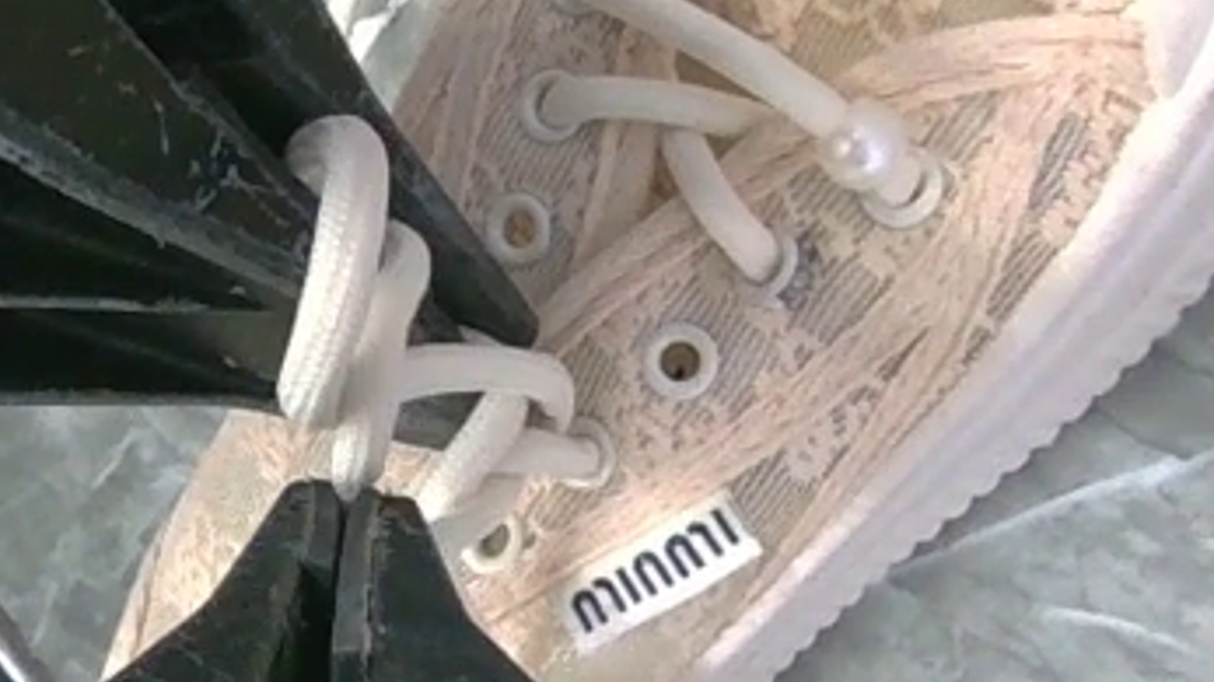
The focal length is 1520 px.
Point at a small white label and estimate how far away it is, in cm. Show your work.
Position in the image: (662, 571)
Edge pixels: (561, 620), (745, 527)
Apparent size = √((745 − 561)² + (620 − 527)²) = 206 px
Physical size ≈ 2.4 cm
Depth = focal length × physical size ÷ apparent size = 1520 × 2.4 ÷ 206 = 17.7 cm
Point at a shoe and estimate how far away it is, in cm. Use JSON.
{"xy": [1051, 61], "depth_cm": 15.4}
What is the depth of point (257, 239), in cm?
13.6
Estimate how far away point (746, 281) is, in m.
0.170
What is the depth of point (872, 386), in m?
0.168
